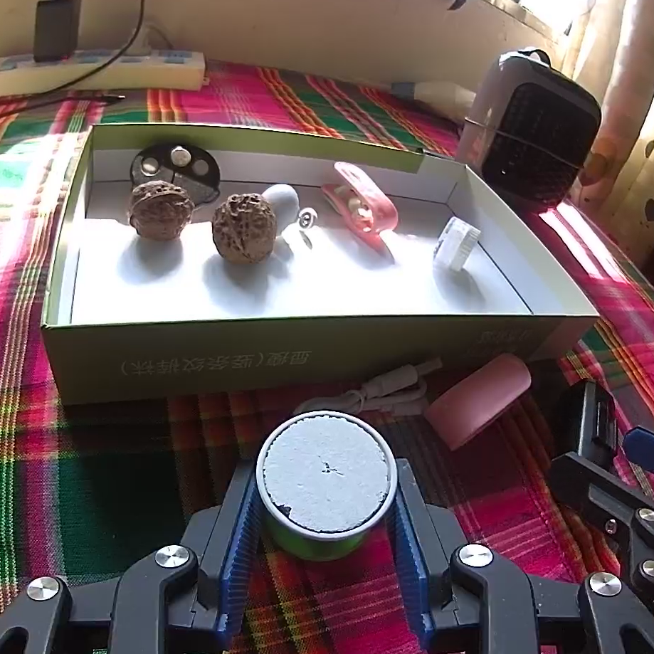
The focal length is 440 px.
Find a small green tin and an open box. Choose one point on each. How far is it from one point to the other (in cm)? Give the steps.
Small green tin: pixel (324, 521), depth ≈ 9.4 cm
Open box: pixel (295, 354), depth ≈ 13.8 cm
Gap in the image plane ≈ 3.9 cm
Depth gap = 13.8 - 9.4 = 4.4 cm
Straight-line distance = √(gap in the image plane² + depth gap²) = √(3.9² + 4.4²) = 5.9 cm
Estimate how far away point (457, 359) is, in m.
0.174
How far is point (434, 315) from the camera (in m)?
0.145
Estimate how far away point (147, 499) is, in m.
0.115
